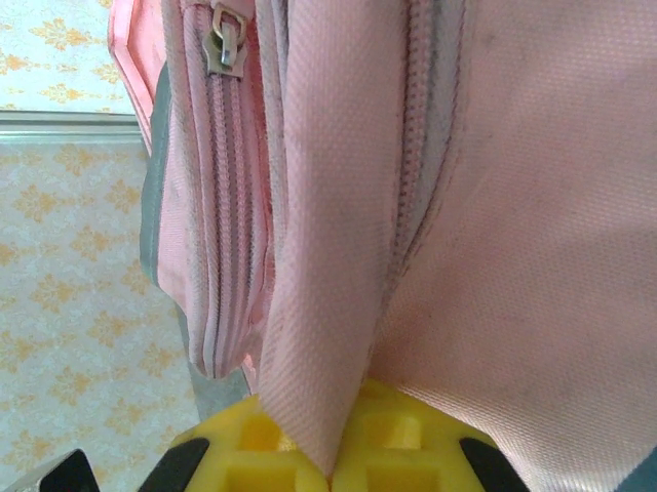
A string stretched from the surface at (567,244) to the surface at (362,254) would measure 43mm.
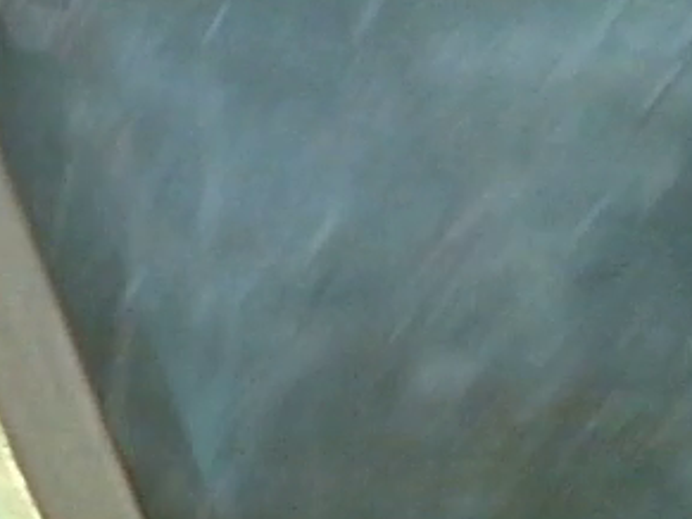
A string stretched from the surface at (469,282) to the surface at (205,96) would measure 34mm.
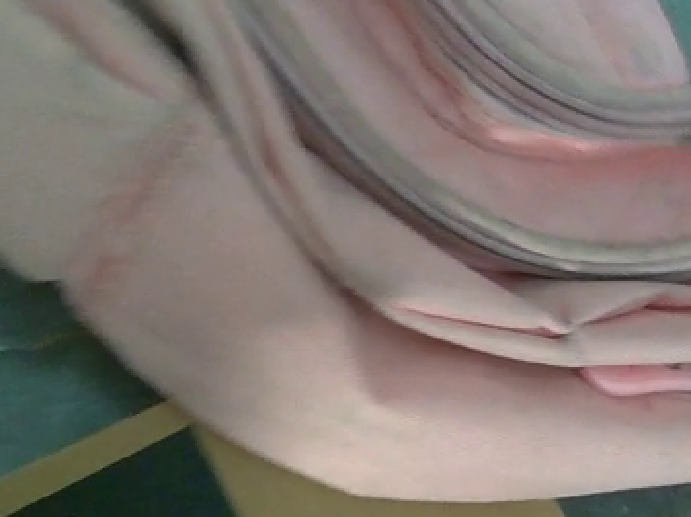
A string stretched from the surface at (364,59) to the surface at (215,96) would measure 31mm.
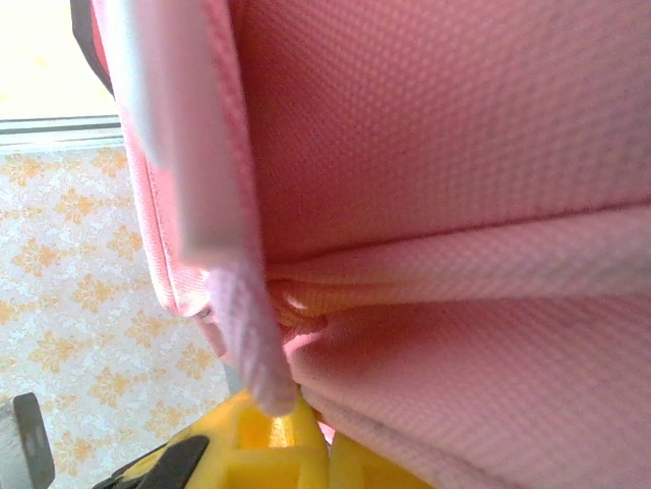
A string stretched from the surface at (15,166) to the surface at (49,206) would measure 77mm.
